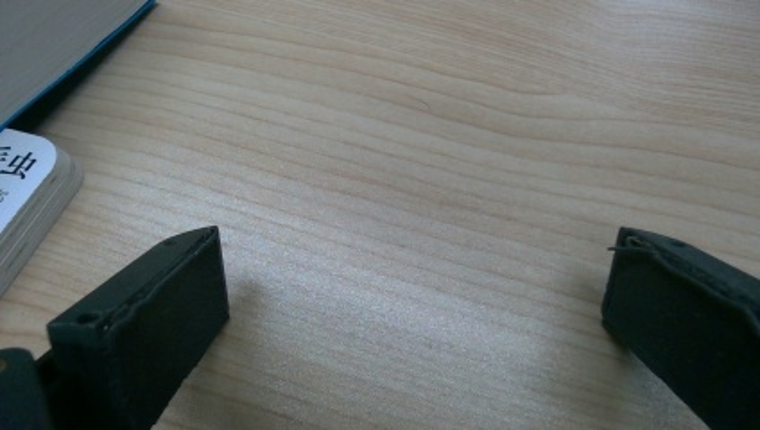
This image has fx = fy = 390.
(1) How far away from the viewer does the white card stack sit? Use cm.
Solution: 10.0 cm
